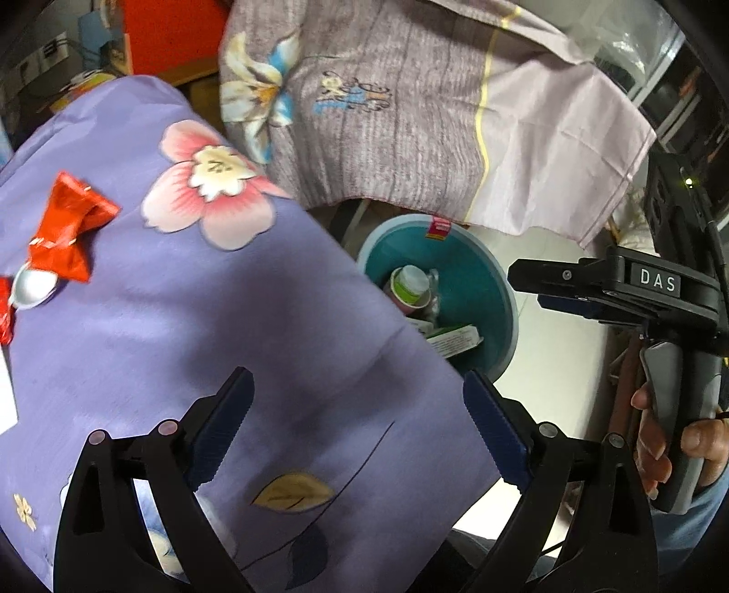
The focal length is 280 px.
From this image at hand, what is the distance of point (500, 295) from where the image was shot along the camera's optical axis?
14.15 inches

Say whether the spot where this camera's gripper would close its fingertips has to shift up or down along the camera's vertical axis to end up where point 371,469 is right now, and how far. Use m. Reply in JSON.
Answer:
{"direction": "down", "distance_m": 0.079}

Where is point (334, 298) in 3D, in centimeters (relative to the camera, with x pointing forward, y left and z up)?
(19.9, 1.5, -0.2)

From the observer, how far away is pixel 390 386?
0.18 m

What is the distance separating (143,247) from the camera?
6.94 inches

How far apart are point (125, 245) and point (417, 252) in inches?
14.75

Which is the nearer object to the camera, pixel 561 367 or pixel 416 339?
pixel 416 339

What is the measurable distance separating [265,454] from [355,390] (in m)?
0.07

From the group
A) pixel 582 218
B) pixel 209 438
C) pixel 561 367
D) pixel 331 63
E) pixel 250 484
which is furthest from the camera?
pixel 561 367

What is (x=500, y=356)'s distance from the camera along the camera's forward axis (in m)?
0.32

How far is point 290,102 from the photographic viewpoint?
40.8 centimetres

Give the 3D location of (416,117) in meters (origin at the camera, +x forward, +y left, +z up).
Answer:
(0.363, -0.094, 0.278)

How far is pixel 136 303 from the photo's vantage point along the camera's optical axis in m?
0.16

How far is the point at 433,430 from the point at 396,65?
55.9cm

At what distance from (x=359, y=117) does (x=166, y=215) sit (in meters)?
0.30

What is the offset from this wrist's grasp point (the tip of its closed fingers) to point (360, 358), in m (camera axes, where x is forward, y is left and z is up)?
(0.055, -0.003, -0.007)

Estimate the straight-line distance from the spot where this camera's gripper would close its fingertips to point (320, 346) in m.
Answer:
0.06

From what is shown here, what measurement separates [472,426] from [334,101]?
1.506 ft

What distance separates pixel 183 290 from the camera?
174mm

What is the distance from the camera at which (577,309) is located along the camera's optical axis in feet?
0.56

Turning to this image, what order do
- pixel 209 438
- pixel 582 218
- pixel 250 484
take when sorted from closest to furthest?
pixel 209 438, pixel 250 484, pixel 582 218

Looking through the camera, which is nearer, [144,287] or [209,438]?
[209,438]

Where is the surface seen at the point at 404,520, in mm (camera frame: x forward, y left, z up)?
(147, -34, -157)

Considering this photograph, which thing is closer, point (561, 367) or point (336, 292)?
point (336, 292)

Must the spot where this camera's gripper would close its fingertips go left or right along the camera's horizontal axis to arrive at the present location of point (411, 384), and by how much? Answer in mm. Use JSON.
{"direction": "right", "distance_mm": 40}

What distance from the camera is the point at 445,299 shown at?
1.501 ft

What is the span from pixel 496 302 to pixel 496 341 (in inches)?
2.23
